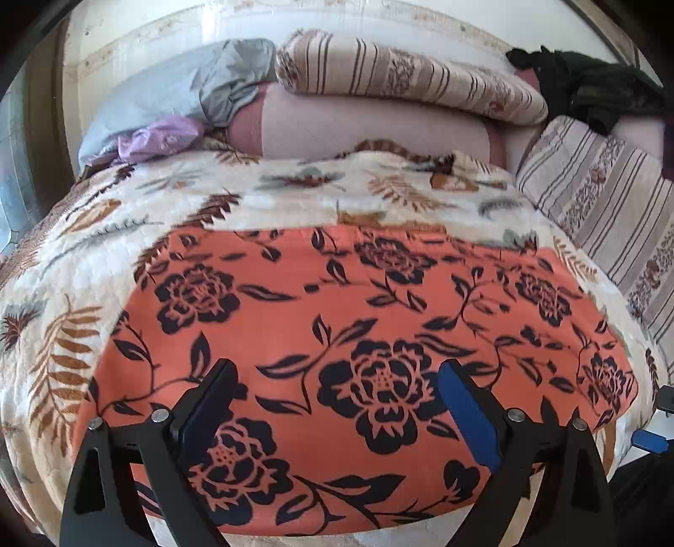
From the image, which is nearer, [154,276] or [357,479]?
[357,479]

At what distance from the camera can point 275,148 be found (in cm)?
53.4

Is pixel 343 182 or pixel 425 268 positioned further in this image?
pixel 343 182

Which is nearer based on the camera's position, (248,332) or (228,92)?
(248,332)

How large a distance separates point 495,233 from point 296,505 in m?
0.432

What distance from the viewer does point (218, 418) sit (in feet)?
0.273

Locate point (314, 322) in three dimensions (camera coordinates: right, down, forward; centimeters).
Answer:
(-1.4, 2.2, 16.7)

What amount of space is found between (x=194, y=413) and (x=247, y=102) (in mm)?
671

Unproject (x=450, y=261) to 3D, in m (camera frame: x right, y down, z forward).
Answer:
(0.114, -0.027, 0.239)

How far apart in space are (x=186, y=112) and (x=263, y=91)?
200 millimetres

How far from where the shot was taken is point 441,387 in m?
0.103

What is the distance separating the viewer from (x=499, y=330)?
0.175m

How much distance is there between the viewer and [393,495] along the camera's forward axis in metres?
0.089

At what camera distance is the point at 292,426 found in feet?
0.379

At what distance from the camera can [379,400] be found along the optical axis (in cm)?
13.0

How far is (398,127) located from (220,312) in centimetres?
59.4

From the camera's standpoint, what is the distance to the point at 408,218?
1.135 ft

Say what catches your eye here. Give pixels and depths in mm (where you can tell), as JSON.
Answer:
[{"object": "orange floral garment", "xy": [358, 320], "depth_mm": 173}, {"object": "leaf-print blanket", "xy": [84, 269]}]
